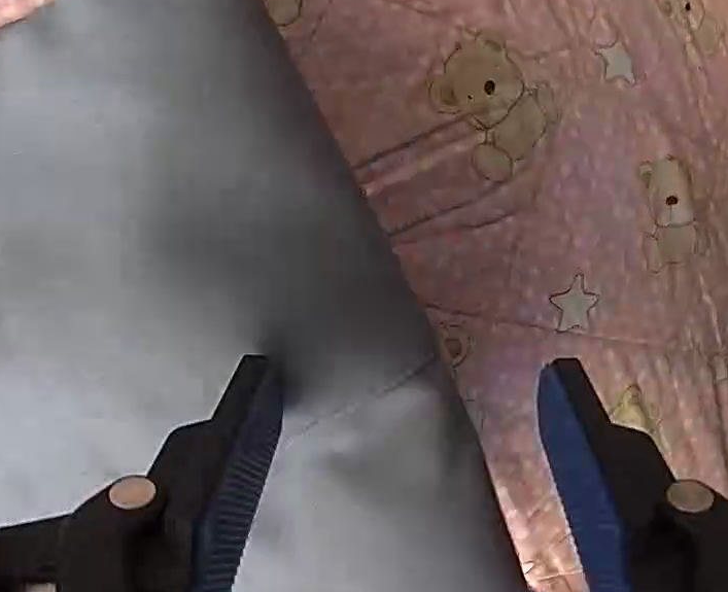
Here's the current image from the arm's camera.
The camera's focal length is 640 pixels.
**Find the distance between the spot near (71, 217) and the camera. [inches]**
5.7 inches

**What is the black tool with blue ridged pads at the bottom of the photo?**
A robot gripper

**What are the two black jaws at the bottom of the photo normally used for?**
Gripping and picking up objects

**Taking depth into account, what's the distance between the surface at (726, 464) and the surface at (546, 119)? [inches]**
8.0 inches

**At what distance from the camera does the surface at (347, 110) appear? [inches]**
7.9 inches

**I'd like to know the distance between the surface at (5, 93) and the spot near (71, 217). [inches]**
1.6 inches

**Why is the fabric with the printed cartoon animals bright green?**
The fabric with the printed cartoon animals is pink, not bright green.

